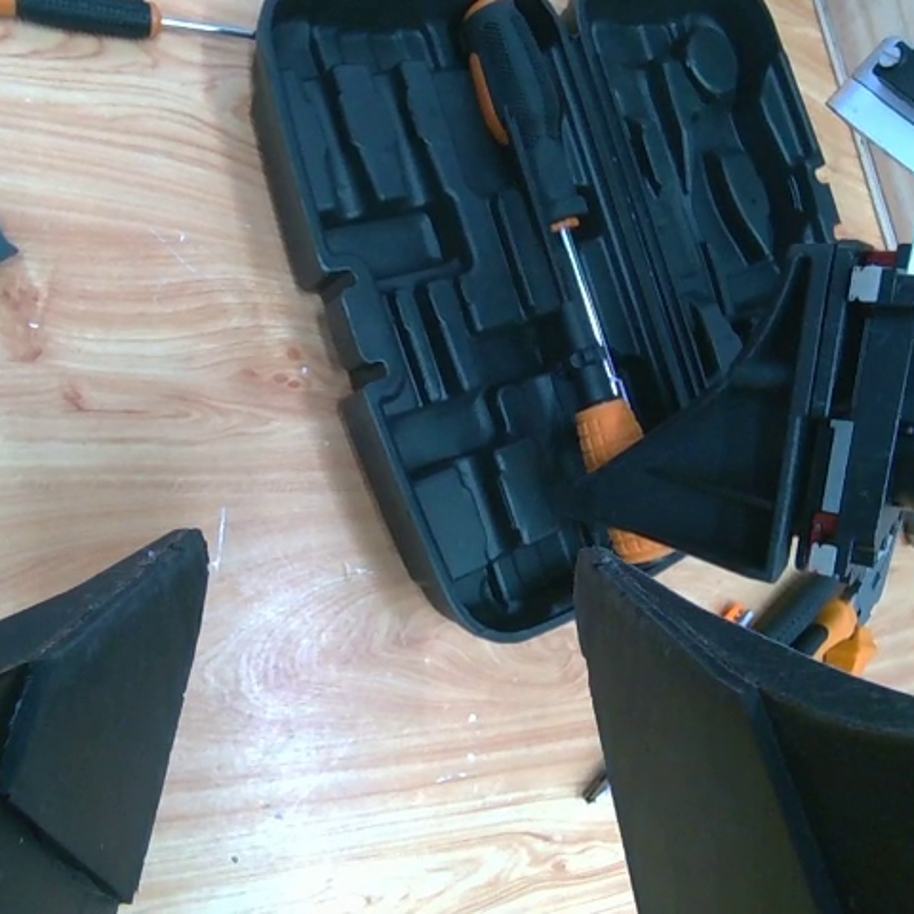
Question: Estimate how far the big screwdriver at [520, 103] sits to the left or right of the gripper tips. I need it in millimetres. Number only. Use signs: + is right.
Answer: 48

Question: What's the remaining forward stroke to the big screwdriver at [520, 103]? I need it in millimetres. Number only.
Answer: 221

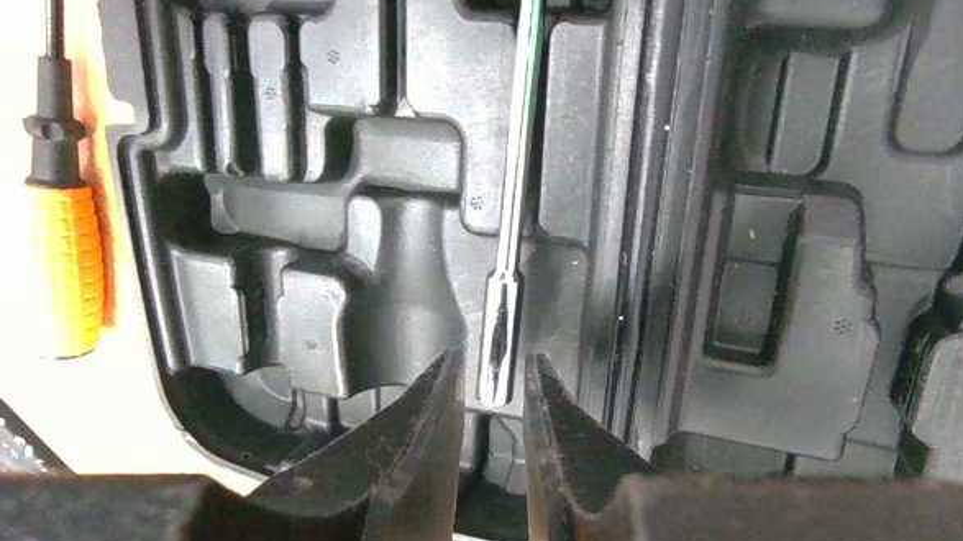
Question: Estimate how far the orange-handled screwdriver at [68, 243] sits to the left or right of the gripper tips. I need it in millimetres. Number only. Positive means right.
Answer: -158

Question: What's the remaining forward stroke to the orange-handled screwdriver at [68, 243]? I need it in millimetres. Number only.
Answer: 79

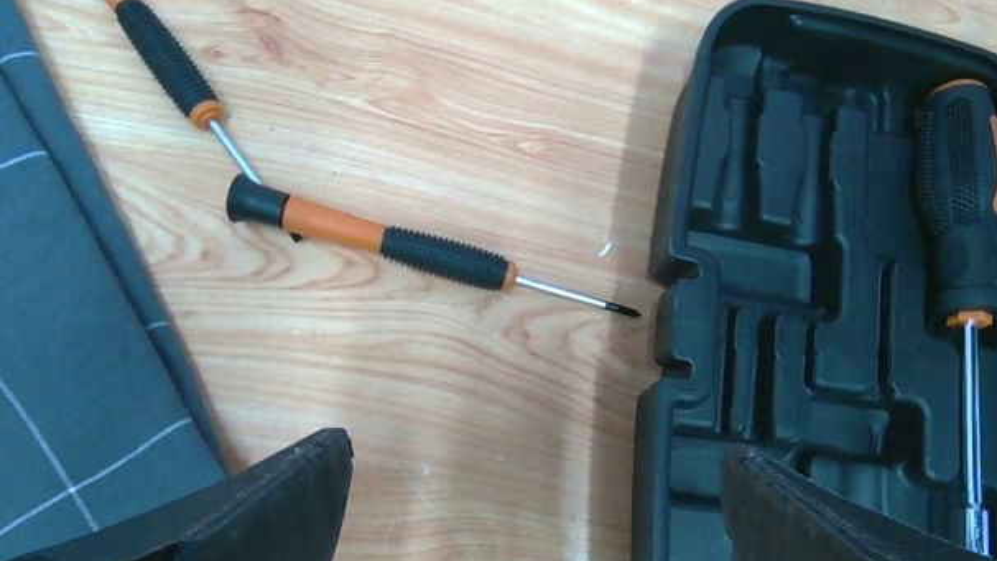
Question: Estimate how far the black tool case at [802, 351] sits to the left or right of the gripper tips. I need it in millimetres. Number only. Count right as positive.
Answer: 91

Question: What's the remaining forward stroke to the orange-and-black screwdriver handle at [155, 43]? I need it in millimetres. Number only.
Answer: 135

